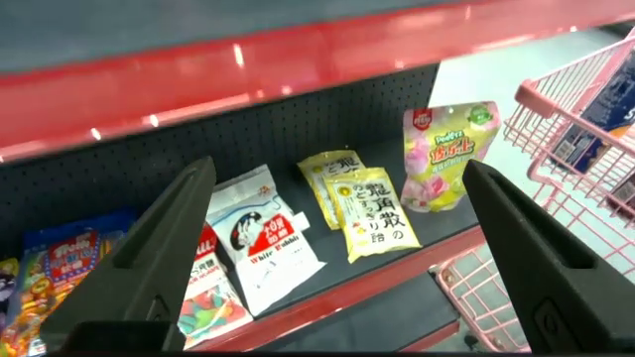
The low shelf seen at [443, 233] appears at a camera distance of 594 mm.
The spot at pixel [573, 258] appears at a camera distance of 84 mm.
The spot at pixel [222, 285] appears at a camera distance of 486 mm.
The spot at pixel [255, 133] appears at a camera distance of 604 mm.
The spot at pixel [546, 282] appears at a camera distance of 83 mm.
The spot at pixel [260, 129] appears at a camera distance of 603 mm.
